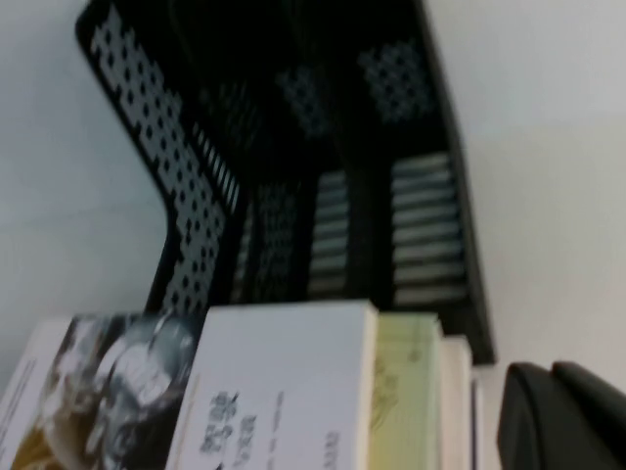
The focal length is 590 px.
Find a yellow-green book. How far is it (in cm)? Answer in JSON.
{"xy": [405, 403], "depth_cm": 30.3}
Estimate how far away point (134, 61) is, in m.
0.465
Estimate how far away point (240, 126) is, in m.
0.538
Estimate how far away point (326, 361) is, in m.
0.328
